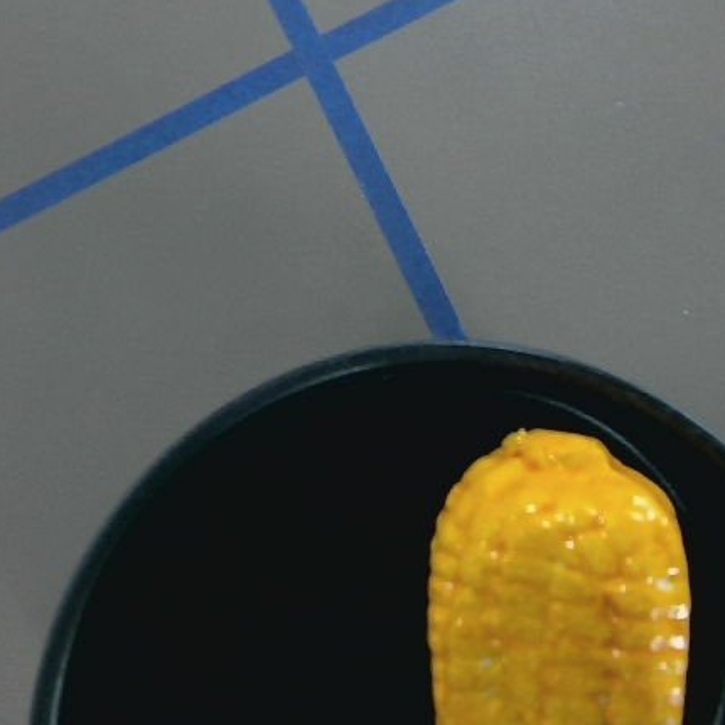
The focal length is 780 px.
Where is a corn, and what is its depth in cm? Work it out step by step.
Position in the image: (560, 592)
Opposite edges: (429, 577), (688, 577)
Size in the image = 688 - 429 = 259 px
Physical size: about 5.4 cm
Distance from the camera = focal length * physical size / size in the image = 780 * 5.4 / 259 = 16.3 cm
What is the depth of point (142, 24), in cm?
26.1
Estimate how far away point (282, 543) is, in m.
0.223
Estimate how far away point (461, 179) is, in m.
0.250
